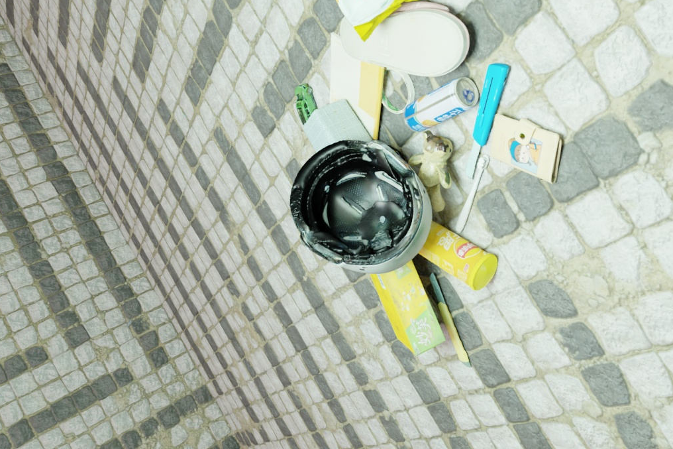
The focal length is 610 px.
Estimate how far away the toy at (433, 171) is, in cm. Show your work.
Endpoints: (437, 135), (434, 211)
Physical size ≈ 13.5 cm
Size in the image = √((437 - 434)² + (211 - 135)²) = 76 px
Depth = focal length × physical size / size in the image = 610 × 13.5 / 76 = 108.4 cm
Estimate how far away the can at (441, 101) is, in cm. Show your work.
Endpoints: (406, 123), (476, 86)
Physical size ≈ 13.1 cm
Size in the image = √((476 - 406)² + (123 - 86)²) = 79 px
Depth = focal length × physical size / size in the image = 610 × 13.1 / 79 = 101.2 cm
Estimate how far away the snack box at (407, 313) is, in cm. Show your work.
Endpoints: (391, 271), (427, 350)
Physical size ≈ 17.6 cm
Size in the image = √((427 - 391)² + (350 - 271)²) = 87 px
Depth = focal length × physical size / size in the image = 610 × 17.6 / 87 = 123.4 cm
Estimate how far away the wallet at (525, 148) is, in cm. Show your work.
Endpoints: (490, 132), (560, 161)
Physical size ≈ 11.5 cm
Size in the image = √((560 - 490)² + (161 - 132)²) = 76 px
Depth = focal length × physical size / size in the image = 610 × 11.5 / 76 = 92.3 cm
